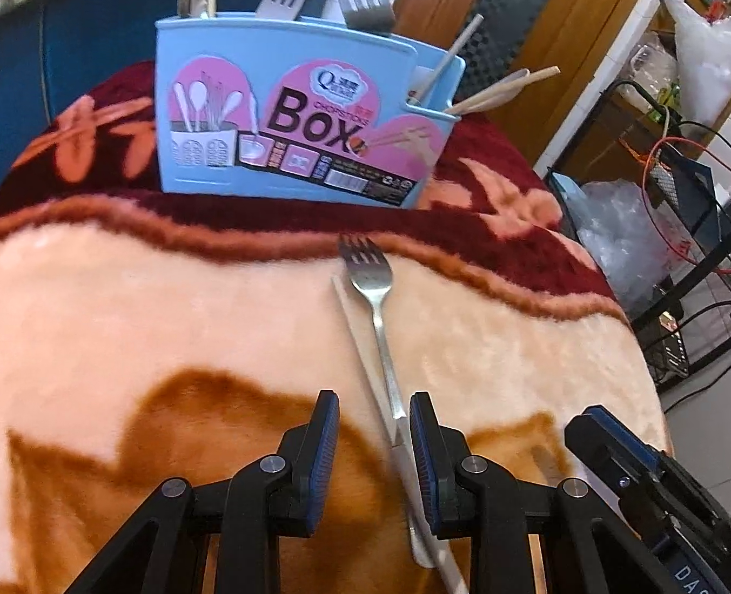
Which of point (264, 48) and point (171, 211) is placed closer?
point (264, 48)

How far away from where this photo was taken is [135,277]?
141mm

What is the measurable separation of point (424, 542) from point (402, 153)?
0.686 ft

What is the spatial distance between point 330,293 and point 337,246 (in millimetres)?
34

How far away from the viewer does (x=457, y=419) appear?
14.6cm

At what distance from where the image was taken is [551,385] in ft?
0.571

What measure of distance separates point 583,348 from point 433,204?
0.549ft

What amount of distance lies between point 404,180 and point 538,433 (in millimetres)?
178

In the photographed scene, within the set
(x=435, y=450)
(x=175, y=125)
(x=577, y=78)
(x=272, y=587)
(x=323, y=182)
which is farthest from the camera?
(x=577, y=78)

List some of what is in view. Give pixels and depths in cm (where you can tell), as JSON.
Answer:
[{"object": "wire rack", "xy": [709, 247]}, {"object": "blanket-covered bench", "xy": [114, 323], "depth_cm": 12.5}, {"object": "pale chopstick", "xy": [362, 344], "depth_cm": 15.6}]

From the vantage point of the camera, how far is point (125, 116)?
0.223m

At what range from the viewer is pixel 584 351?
20.0cm

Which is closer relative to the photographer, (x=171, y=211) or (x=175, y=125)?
(x=175, y=125)

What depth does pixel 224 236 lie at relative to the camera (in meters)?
0.171

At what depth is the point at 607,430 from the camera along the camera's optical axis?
107 mm

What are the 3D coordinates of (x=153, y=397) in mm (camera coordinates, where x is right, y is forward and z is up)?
(-90, 115, -41)

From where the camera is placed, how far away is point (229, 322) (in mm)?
144

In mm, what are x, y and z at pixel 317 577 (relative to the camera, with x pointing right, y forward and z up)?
(-19, 91, -104)
